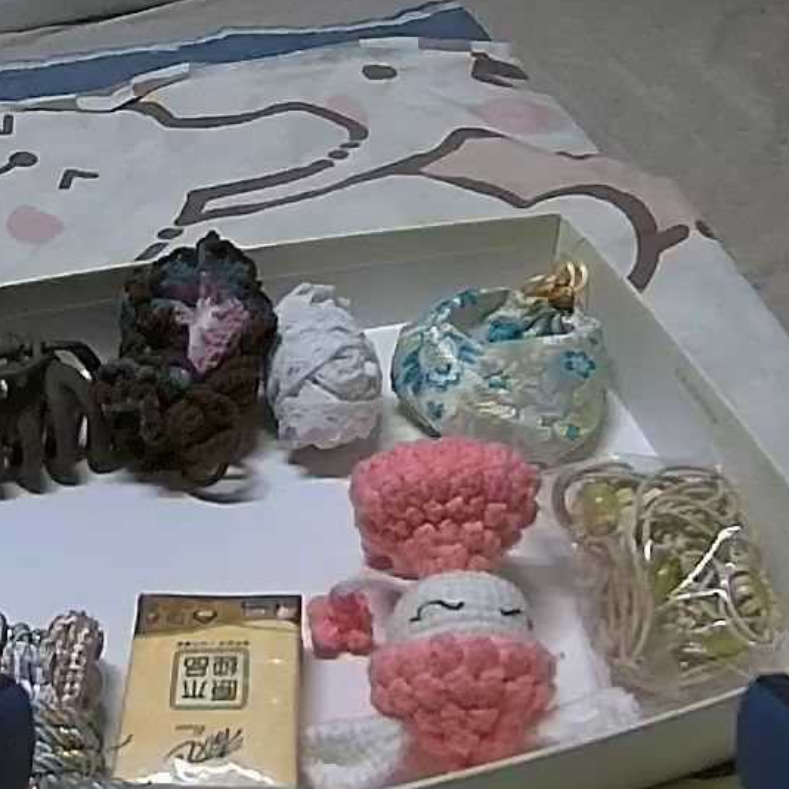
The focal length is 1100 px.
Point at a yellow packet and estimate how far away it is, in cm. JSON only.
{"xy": [210, 689], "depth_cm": 31.7}
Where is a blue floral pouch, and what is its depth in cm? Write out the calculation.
Position in the image: (506, 371)
Endpoints: (400, 408), (605, 352)
Apparent span = sqrt((605 - 400)^2 + (408 - 352)^2) = 213 px
Physical span: about 8.9 cm
Depth = focal length * physical span / apparent span = 1100 * 8.9 / 213 = 46.0 cm
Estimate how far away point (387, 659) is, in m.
0.313
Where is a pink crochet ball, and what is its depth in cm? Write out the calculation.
Position in the image: (446, 504)
Endpoints: (353, 517), (537, 494)
Apparent span = sqrt((537 - 353)^2 + (517 - 494)^2) = 185 px
Physical span: about 5.9 cm
Depth = focal length * physical span / apparent span = 1100 * 5.9 / 185 = 35.1 cm
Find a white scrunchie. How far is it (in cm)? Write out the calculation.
Position in the image: (324, 386)
Endpoints: (271, 367), (381, 367)
Apparent span = 381 - 271 = 110 px
Physical span: about 4.3 cm
Depth = focal length * physical span / apparent span = 1100 * 4.3 / 110 = 43.0 cm
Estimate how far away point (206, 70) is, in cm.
69.6
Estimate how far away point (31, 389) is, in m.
0.406
